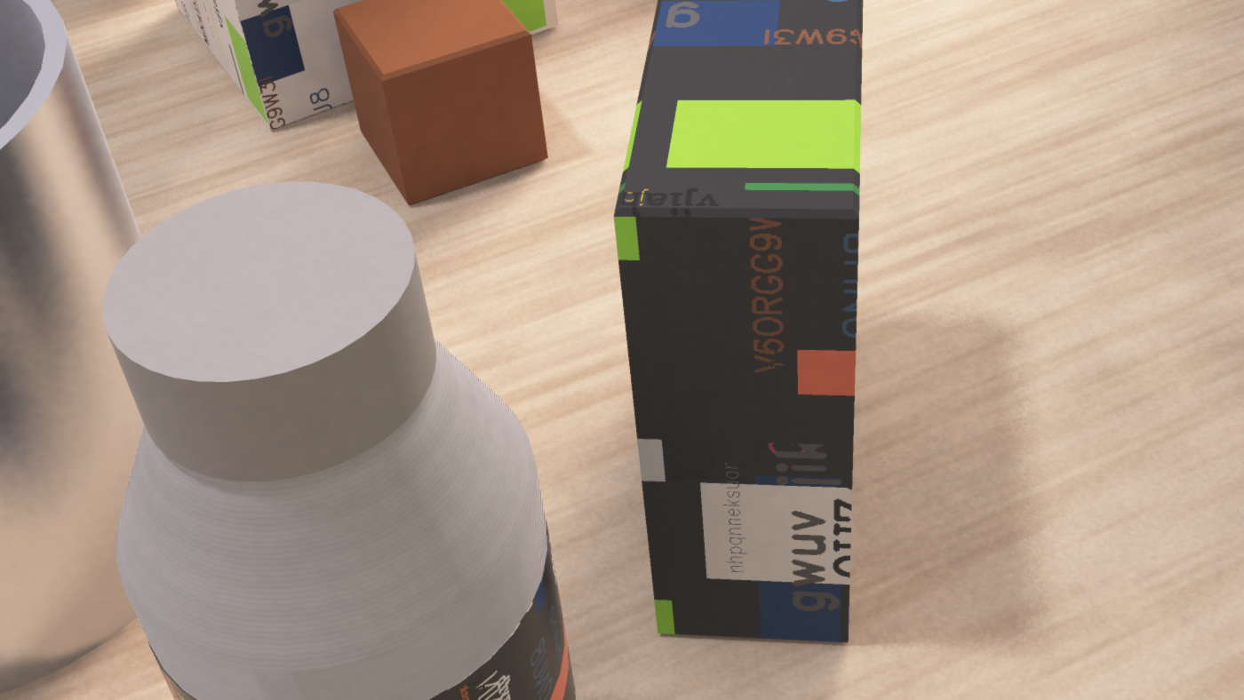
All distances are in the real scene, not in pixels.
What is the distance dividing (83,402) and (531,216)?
0.119 meters

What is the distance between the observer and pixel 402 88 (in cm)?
31.2

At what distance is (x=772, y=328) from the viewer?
0.644 ft

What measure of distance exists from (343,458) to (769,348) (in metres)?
0.068

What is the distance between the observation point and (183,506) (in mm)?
153

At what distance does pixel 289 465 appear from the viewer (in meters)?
0.147

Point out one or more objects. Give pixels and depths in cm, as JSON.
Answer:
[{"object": "bottle", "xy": [321, 467], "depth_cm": 14.8}]

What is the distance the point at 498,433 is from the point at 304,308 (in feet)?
0.098

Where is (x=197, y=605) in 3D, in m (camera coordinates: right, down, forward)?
(-0.042, 0.025, 0.155)

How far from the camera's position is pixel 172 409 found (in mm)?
144

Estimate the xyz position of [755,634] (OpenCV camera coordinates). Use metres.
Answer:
(0.020, 0.043, 0.239)

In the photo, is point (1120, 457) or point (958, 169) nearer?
point (1120, 457)

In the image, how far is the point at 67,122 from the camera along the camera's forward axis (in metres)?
0.217

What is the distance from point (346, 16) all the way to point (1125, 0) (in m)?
0.181

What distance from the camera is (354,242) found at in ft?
0.501

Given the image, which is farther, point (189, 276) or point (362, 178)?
point (362, 178)

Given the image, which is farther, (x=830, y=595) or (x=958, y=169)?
(x=958, y=169)

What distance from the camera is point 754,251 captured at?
0.188m
